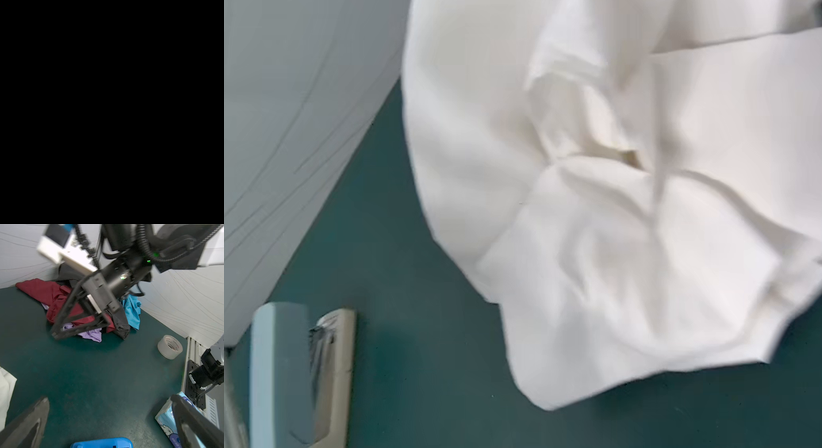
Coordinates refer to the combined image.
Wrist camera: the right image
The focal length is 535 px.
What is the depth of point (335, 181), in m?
0.606
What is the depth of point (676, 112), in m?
0.242
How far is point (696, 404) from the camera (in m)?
0.274
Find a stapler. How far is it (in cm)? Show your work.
Location: (300, 404)
Opposite edges: (249, 406), (350, 412)
Span in the image = sqrt((350 - 249)**2 + (412 - 406)**2) = 101 px
Actual span ~ 7.7 cm
Depth = focal length * actual span / span in the image = 535 * 7.7 / 101 = 40.8 cm
